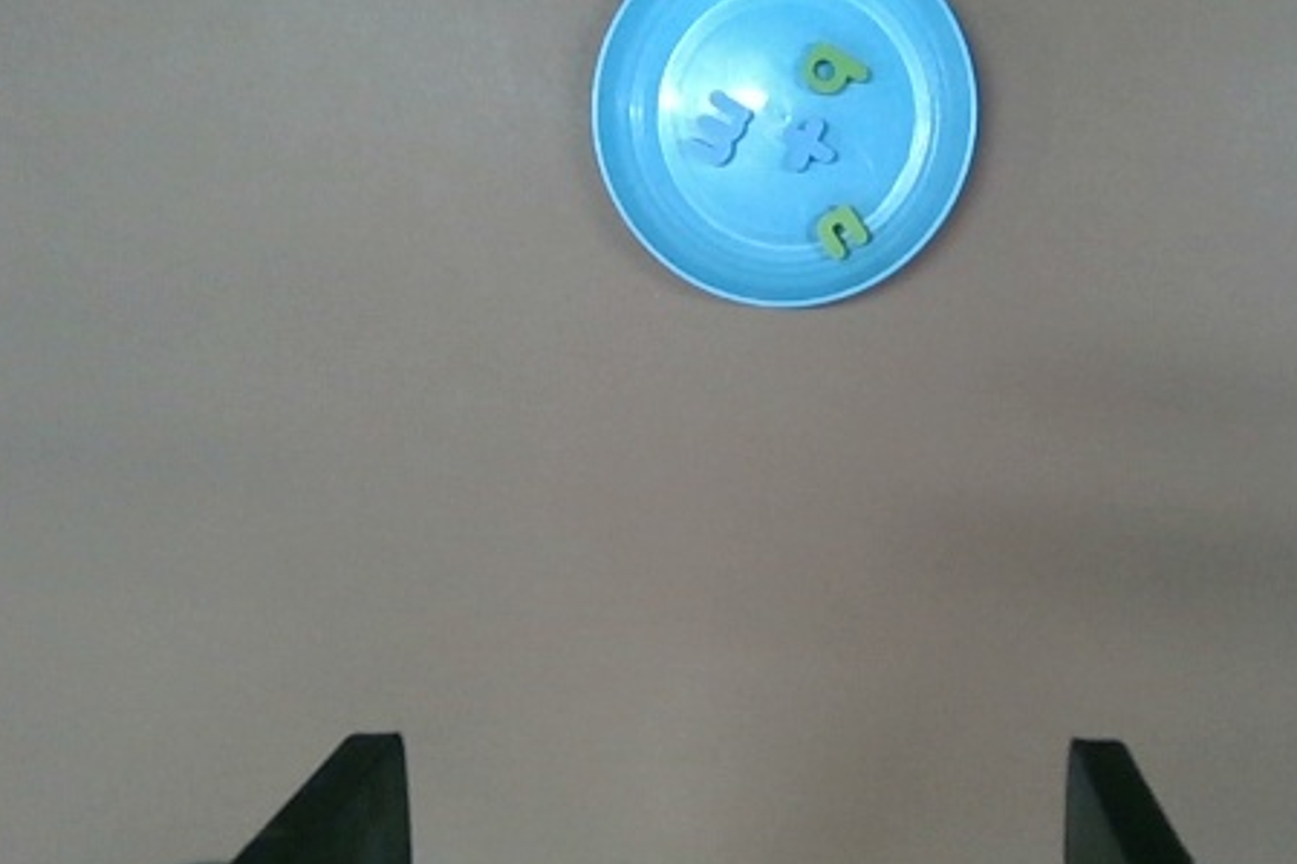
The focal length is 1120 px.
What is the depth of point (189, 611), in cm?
66.4
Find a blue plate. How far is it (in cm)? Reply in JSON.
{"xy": [787, 79], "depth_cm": 59.2}
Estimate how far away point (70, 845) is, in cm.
69.3
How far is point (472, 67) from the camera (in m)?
0.605
